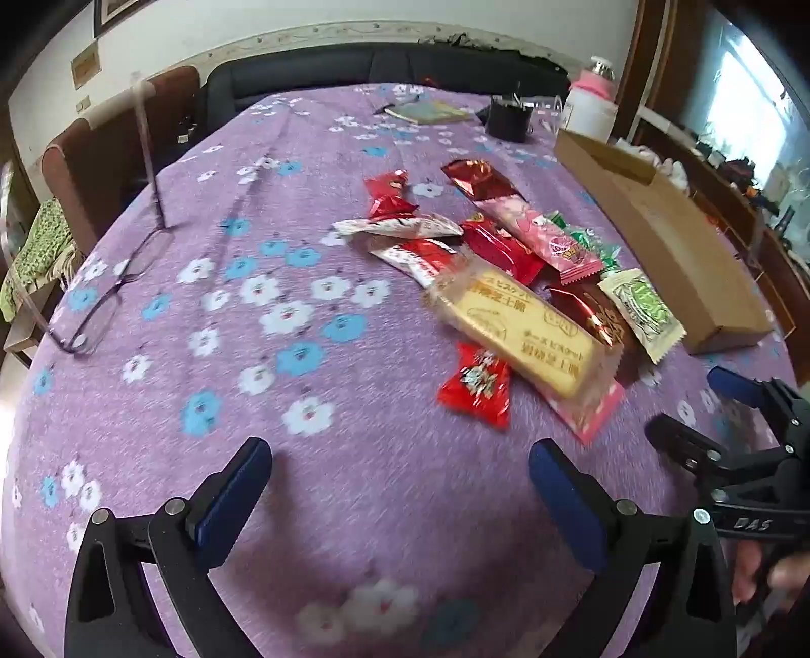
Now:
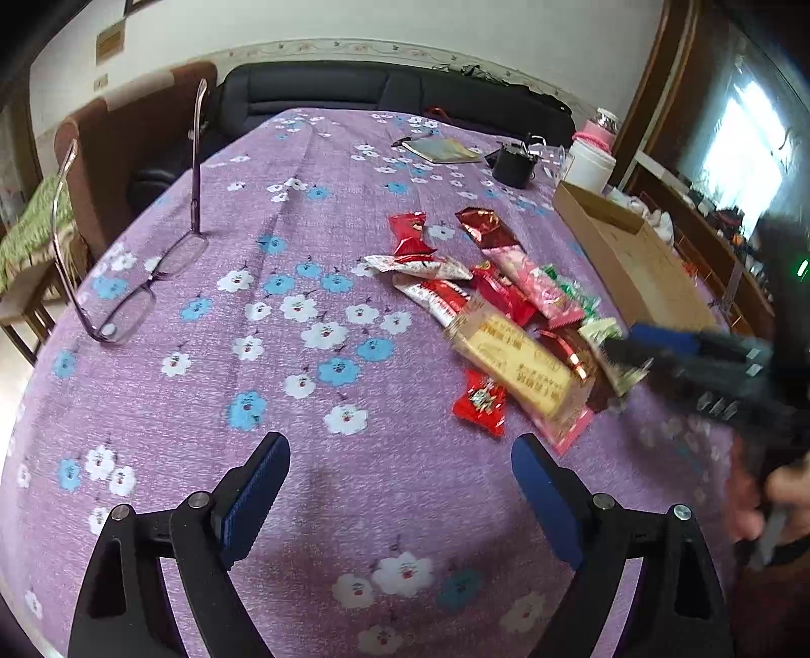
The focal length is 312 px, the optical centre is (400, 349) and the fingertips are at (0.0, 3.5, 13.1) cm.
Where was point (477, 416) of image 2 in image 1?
[473, 402]
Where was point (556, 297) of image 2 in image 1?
[566, 247]
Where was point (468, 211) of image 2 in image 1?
[456, 164]
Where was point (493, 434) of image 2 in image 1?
[495, 424]
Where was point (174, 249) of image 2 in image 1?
[141, 249]
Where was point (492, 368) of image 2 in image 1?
[489, 338]
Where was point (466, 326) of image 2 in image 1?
[452, 287]
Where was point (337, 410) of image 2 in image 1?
[298, 405]
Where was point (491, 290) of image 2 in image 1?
[486, 245]
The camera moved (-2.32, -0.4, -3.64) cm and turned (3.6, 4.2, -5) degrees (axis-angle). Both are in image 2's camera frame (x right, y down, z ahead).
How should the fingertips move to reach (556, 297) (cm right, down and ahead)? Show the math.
Match in image 1: (566, 247)
Lens distortion: too large to triangulate
Depth ≈ 20.4 cm
Right of the camera ≈ 11.4 cm
Down from the camera ≈ -3.7 cm
From the fingertips = (right, down, depth) - fingertips = (11.4, -3.7, 20.4) - (0.0, 3.5, 13.1) = (11.4, -7.2, 7.3) cm
If I closed now, would that point be between the fingertips? no
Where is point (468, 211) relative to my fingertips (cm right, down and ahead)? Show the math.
Match in image 1: (456, 164)
Lens distortion: too large to triangulate
Depth ≈ 26.8 cm
Right of the camera ≈ 6.4 cm
Down from the camera ≈ -12.9 cm
From the fingertips = (right, down, depth) - fingertips = (6.4, -12.9, 26.8) - (0.0, 3.5, 13.1) = (6.4, -16.4, 13.7) cm
If I closed now, would that point be between the fingertips? no
